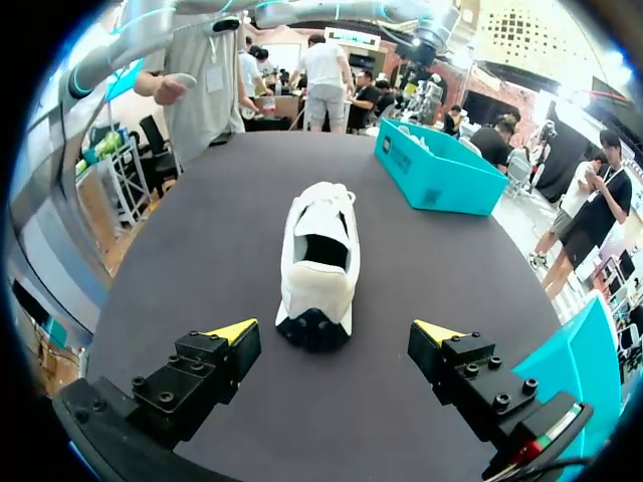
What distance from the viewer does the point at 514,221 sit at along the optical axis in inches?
89.14

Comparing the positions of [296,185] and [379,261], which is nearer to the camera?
[379,261]

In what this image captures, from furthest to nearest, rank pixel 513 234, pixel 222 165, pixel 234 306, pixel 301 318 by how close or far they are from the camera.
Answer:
1. pixel 513 234
2. pixel 222 165
3. pixel 234 306
4. pixel 301 318

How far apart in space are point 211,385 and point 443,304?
0.330 meters

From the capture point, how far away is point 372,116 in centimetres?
286.3

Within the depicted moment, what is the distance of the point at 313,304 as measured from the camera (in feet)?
0.596

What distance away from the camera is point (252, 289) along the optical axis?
11.05 inches

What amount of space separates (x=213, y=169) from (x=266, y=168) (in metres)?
0.174

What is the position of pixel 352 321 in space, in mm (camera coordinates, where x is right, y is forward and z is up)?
(21, 266, -99)

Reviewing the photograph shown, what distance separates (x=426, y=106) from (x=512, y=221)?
3003mm

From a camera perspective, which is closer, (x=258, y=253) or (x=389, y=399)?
(x=389, y=399)

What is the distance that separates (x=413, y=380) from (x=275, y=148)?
0.748 meters

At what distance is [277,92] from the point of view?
2.039 m

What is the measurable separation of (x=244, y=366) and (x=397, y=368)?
206 mm

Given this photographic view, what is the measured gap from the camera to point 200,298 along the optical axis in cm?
25.3

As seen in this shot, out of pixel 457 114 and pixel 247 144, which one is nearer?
pixel 247 144

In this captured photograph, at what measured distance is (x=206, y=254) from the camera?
31.0 cm

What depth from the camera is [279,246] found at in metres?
0.345

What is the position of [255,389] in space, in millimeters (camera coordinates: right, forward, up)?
(-91, 187, -160)

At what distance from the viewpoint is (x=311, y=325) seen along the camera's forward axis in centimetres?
18.8

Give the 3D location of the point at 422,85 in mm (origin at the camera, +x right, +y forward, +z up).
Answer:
(1916, 3392, 3579)

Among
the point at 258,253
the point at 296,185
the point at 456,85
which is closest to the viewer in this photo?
the point at 258,253

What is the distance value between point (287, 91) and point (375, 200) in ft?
8.417
